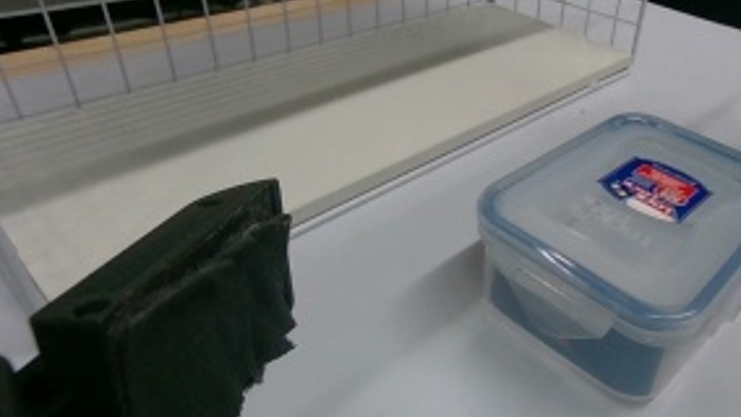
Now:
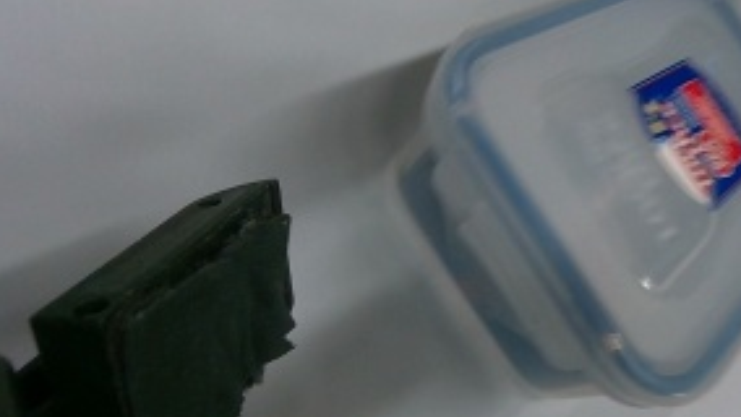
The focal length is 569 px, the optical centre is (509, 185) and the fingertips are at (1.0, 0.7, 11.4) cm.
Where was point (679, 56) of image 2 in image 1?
[629, 156]
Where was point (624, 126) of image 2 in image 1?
[599, 198]
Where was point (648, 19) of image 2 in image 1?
[603, 146]
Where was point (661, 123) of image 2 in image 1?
[625, 190]
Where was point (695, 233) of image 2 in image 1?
[668, 236]
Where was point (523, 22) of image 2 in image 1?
[518, 172]
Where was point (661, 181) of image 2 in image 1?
[634, 216]
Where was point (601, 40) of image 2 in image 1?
[571, 164]
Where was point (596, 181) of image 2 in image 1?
[587, 227]
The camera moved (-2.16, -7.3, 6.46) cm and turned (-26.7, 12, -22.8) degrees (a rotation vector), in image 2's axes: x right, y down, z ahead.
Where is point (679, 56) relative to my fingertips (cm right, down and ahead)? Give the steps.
In image 1: (629, 156)
Lens distortion: small
Without the rotation = (629, 156) rotated by (26.7, -12, 22.8) degrees = (575, -94)
Disparity in y = -94 − 56 = -150 px
Pixels from centre = -94 − 185 = -279 px
Depth = (focal length × move down − pixels from centre × move ahead) ÷ disparity = (569 × (-7.3) − (-279) × 6.46) ÷ (-150) = (-4153.7 − (-1802.34)) ÷ (-150) = -2351.36 ÷ (-150) = 15.7 cm
Right of the camera = (x − centre x) × depth ÷ focal length = (679 − 509) × 15.7 ÷ 569 = 4.7 cm
Down from the camera = (y − centre y) × depth ÷ focal length = (56 − 185) × 15.7 ÷ 569 = -3.6 cm
From the fingertips = (right, down, depth) − fingertips = (4.7, -3.6, 15.7) − (1.0, 0.7, 11.4) = (3.7, -4.3, 4.3) cm
Between the fingers? no
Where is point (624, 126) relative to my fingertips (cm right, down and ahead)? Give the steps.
In image 1: (599, 198)
Lens distortion: small
Without the rotation = (599, 198) rotated by (26.7, -12, 22.8) degrees = (526, -63)
Disparity in y = -63 − 126 = -189 px
Pixels from centre = -63 − 185 = -248 px
Depth = (focal length × move down − pixels from centre × move ahead) ÷ disparity = (569 × (-7.3) − (-248) × 6.46) ÷ (-189) = (-4153.7 − (-1602.08)) ÷ (-189) = -2551.62 ÷ (-189) = 13.5 cm
Right of the camera = (x − centre x) × depth ÷ focal length = (624 − 509) × 13.5 ÷ 569 = 2.7 cm
Down from the camera = (y − centre y) × depth ÷ focal length = (126 − 185) × 13.5 ÷ 569 = -1.4 cm
From the fingertips = (right, down, depth) − fingertips = (2.7, -1.4, 13.5) − (1.0, 0.7, 11.4) = (1.7, -2.1, 2.1) cm
Between the fingers? no
